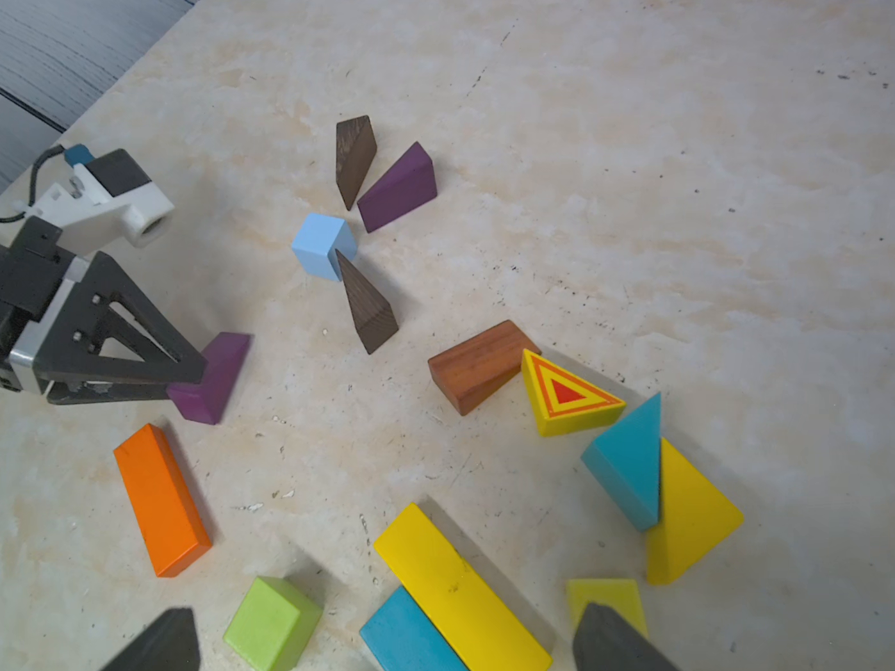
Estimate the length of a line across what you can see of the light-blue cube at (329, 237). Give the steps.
Actual size ≈ 4.1 cm
Edges: (310, 272), (340, 218)
Apparent size = sqrt((340 - 310)^2 + (272 - 218)^2) = 62 px
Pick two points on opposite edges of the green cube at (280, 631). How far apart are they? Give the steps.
Actual size ≈ 3.6 cm
Edges: (238, 608), (305, 645)
Apparent size = sqrt((305 - 238)^2 + (645 - 608)^2) = 77 px
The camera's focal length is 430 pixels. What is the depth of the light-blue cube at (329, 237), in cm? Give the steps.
Distance from the camera = focal length * actual size / apparent size = 430 * 4.1 / 62 = 28.4 cm
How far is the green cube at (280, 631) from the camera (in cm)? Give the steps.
Distance from the camera = focal length * actual size / apparent size = 430 * 3.6 / 77 = 20.1 cm
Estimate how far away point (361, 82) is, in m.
0.39
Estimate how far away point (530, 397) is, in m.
0.23
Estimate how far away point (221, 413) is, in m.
0.28
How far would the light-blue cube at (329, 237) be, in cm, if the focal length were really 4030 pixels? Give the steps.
Distance from the camera = focal length * actual size / apparent size = 4030 * 4.1 / 62 = 266.5 cm
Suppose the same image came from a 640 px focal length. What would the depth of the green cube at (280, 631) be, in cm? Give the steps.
Distance from the camera = focal length * actual size / apparent size = 640 * 3.6 / 77 = 29.9 cm
